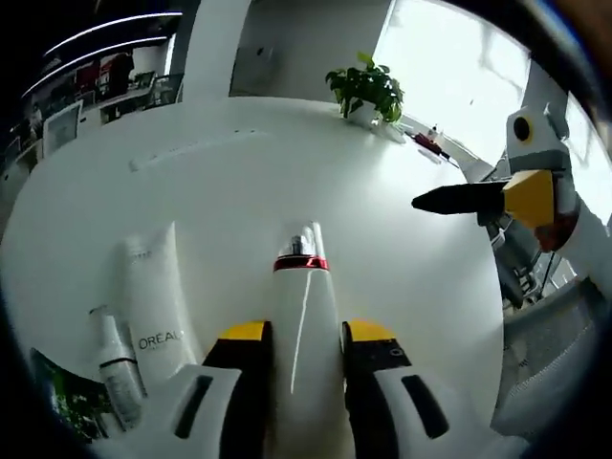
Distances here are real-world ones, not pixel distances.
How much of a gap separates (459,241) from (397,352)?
0.321m

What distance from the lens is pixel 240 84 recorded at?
2476 mm

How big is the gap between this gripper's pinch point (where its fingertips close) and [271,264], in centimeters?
5.9

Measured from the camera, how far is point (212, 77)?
1.823 m

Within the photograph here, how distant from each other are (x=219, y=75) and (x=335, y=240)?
2.888 meters

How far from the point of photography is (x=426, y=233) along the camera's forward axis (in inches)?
10.71

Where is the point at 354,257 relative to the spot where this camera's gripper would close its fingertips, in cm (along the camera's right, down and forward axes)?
(4.8, -2.2, 7.6)

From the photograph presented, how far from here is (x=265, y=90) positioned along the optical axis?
246.4 cm

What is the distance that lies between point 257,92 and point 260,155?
303.9cm

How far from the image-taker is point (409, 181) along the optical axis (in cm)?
42.6

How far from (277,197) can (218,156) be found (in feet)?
0.470

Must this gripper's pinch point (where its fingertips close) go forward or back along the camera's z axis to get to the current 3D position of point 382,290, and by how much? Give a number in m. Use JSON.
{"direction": "forward", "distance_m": 0.053}

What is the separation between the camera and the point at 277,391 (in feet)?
0.233

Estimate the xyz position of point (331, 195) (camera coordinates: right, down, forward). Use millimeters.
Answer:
(30, -47, 277)

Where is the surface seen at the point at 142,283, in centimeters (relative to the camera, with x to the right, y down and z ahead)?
(-11.6, 3.8, 10.1)

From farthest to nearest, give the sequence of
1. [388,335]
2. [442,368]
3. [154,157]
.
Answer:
[154,157]
[442,368]
[388,335]

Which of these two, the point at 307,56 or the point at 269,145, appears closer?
the point at 269,145

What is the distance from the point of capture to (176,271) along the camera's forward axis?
0.127 metres

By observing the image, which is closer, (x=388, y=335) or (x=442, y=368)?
(x=388, y=335)

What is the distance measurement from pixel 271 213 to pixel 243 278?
0.087 meters

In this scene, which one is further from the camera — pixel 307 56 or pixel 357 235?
pixel 307 56

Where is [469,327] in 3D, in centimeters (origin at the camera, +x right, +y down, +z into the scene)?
(18.5, 11.4, 15.8)

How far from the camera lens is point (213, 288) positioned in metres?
0.139

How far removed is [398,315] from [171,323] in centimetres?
17.8

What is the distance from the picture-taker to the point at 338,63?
1.843 metres

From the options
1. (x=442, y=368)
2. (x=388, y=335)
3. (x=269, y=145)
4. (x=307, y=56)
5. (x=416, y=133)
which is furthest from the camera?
(x=307, y=56)

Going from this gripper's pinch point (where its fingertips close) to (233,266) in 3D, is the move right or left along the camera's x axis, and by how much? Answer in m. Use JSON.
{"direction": "left", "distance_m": 0.061}
